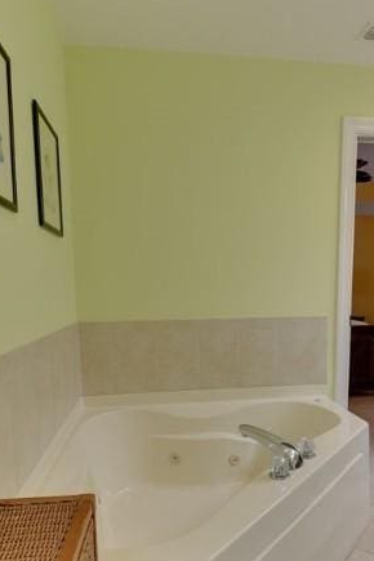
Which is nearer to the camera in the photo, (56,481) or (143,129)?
(56,481)

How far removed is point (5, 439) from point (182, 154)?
1.71 m

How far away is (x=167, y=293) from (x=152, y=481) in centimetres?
101

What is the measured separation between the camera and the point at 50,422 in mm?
1641

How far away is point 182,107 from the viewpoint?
2.34m

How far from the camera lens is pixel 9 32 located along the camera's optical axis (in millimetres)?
1455

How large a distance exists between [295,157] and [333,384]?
1346 mm

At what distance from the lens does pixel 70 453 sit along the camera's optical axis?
65.1 inches

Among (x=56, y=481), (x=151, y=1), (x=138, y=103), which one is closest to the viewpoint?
(x=56, y=481)

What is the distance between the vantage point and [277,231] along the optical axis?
2.38 meters

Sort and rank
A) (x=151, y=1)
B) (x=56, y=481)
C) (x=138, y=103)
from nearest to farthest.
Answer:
(x=56, y=481)
(x=151, y=1)
(x=138, y=103)

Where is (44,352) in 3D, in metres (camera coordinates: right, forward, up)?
(-0.56, 1.63, -0.29)

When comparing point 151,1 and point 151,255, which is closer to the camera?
point 151,1

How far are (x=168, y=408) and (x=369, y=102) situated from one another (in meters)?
2.08

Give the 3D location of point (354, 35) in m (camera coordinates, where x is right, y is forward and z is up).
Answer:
(0.84, 2.16, 1.20)

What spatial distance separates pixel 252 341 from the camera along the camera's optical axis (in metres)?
2.35

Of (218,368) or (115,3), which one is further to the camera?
(218,368)

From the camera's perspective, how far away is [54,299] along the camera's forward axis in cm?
185

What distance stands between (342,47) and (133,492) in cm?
253

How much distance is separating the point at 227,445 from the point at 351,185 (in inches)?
64.3

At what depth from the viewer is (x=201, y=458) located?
2006 mm

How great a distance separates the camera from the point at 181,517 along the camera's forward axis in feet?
5.69

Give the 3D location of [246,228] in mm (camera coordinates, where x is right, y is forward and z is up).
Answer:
(347, 2366, 277)
